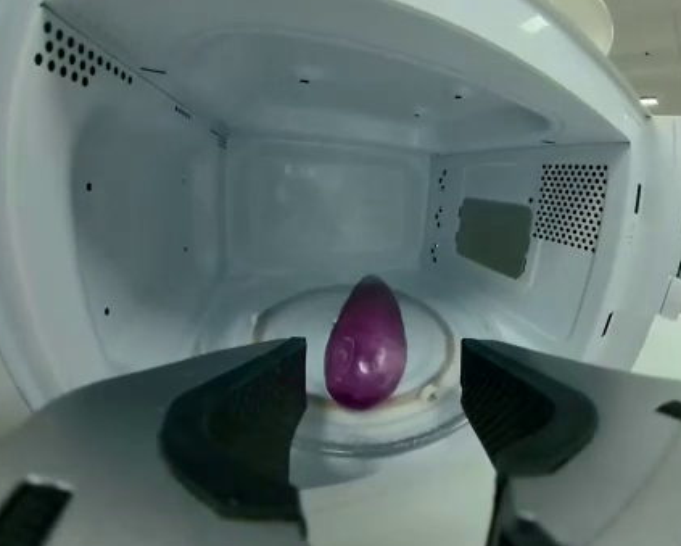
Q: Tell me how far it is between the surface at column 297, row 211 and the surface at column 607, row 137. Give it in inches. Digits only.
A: 12.9
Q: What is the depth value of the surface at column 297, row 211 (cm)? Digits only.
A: 31.8
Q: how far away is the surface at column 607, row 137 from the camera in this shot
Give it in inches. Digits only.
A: 3.2
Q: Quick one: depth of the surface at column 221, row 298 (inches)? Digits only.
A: 10.3
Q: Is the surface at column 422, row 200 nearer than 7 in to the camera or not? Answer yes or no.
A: no
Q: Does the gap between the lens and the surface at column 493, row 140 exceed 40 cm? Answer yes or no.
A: no
